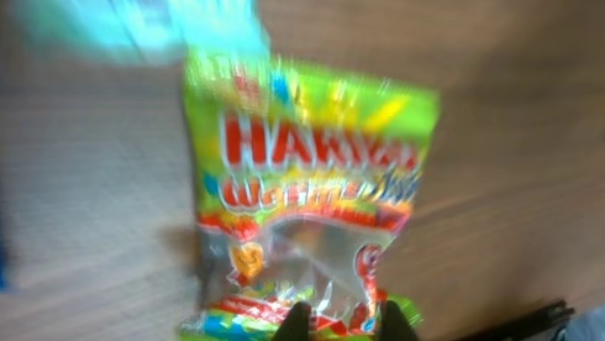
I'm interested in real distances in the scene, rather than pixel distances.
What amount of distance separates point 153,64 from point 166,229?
0.09 meters

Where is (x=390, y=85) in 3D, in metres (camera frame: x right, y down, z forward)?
(0.050, -0.048, 0.225)

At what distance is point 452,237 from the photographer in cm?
32.4

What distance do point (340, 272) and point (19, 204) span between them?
0.512ft

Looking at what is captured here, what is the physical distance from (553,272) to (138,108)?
468 millimetres

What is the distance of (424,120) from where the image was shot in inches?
9.51

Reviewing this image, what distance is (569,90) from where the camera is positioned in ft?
0.95

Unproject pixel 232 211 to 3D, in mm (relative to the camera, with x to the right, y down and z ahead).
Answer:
(-34, 20, 200)

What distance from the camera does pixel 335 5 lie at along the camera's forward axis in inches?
7.54

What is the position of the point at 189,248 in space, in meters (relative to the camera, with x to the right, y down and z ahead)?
(-0.063, 0.044, 0.229)

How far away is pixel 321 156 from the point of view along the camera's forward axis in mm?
200

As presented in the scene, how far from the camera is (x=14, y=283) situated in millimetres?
202

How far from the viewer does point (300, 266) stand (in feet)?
0.71

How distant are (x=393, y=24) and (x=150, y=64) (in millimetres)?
120

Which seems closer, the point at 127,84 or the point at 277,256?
the point at 127,84

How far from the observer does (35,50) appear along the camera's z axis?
0.16 metres

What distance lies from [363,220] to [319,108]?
7.0 cm

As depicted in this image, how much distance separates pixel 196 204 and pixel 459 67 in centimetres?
17.2

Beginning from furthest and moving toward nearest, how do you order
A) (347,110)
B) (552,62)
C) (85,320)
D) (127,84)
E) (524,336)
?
(524,336) → (552,62) → (85,320) → (347,110) → (127,84)

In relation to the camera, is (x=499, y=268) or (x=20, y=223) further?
(x=499, y=268)

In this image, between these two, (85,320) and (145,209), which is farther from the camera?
(85,320)

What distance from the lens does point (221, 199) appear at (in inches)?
7.77

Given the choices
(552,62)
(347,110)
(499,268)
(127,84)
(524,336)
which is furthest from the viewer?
(524,336)
